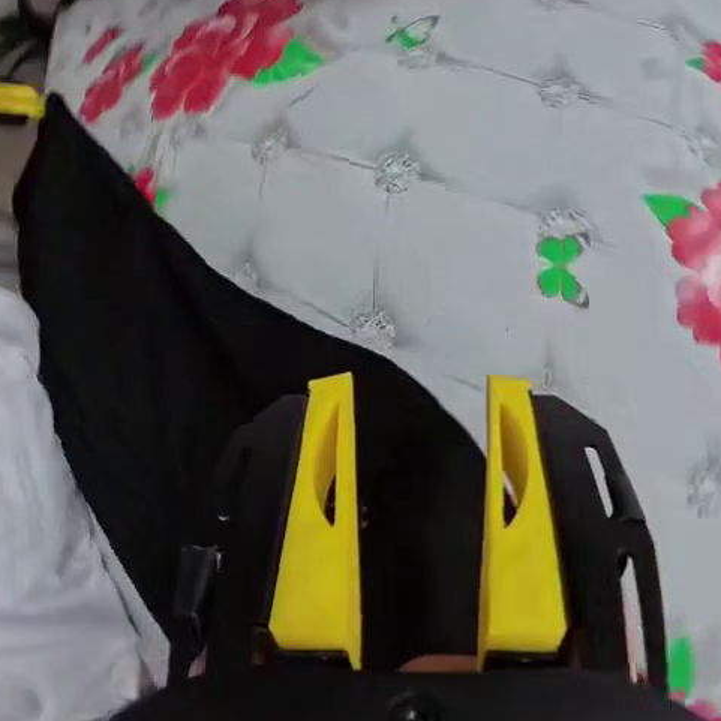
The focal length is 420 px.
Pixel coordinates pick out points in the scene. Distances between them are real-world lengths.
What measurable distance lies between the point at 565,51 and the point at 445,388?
0.945ft

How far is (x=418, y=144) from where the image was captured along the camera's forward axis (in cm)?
29.0

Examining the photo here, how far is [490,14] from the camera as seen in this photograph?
0.289 meters

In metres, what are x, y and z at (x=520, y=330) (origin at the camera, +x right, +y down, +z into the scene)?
(0.099, -0.019, 0.249)

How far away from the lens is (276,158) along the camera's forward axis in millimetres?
331

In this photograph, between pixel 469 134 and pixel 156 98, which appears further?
pixel 156 98

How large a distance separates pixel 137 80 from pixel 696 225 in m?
0.622

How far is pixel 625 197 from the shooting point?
0.235 meters

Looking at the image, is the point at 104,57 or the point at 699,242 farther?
the point at 104,57

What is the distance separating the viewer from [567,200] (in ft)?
0.815

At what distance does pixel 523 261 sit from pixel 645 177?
11.0 centimetres

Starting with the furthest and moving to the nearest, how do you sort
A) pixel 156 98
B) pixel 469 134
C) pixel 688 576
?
pixel 156 98
pixel 469 134
pixel 688 576

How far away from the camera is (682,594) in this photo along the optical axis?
0.190 m

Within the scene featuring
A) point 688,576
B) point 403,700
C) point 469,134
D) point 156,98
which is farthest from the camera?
point 156,98

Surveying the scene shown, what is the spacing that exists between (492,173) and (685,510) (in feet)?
0.842

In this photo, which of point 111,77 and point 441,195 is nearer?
point 441,195

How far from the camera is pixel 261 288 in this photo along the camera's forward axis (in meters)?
0.315

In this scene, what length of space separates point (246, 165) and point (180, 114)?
13.9 centimetres

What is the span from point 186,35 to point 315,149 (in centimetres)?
32.4

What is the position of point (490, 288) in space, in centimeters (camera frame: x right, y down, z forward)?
(8.2, -4.7, 25.8)

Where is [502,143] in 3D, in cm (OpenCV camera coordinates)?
(9.8, -15.7, 26.9)

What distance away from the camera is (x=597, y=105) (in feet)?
0.815

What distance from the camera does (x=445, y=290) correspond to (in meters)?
0.268
